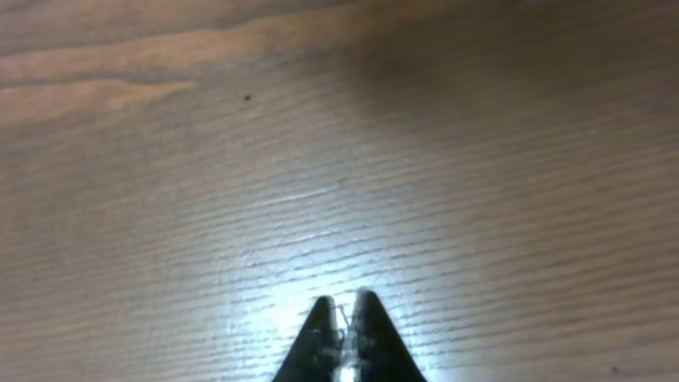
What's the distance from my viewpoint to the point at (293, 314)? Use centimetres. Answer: 19.8
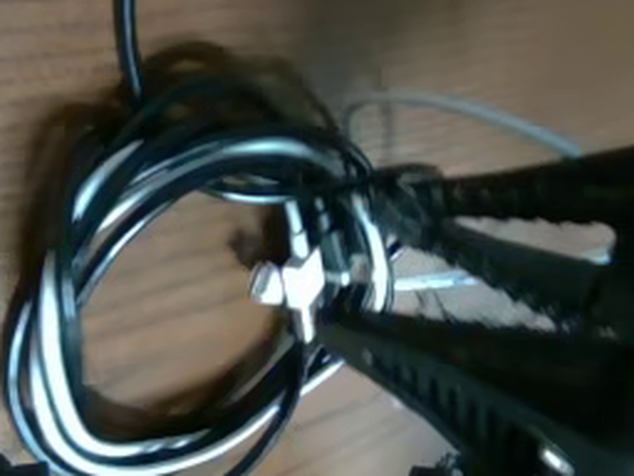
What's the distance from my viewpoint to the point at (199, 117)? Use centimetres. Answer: 19.1
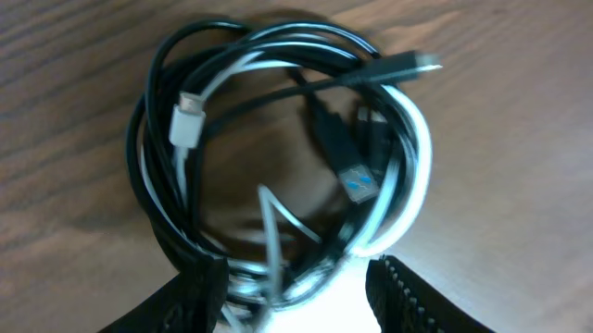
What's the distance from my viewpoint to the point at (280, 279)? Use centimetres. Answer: 13.6
